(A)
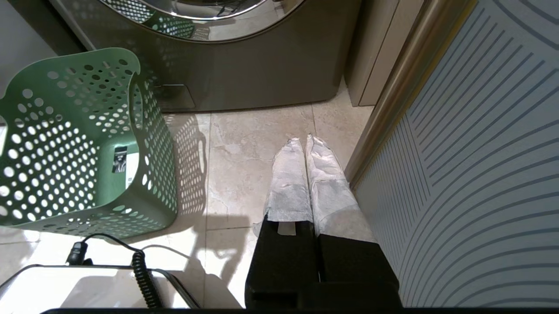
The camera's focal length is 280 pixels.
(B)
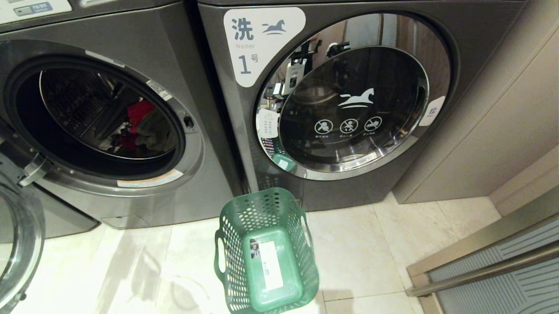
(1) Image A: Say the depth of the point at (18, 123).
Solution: about 58.9 centimetres
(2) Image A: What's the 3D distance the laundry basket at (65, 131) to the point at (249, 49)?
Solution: about 51.4 centimetres
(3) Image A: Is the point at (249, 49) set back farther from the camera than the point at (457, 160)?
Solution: yes
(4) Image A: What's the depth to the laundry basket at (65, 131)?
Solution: about 71.5 centimetres
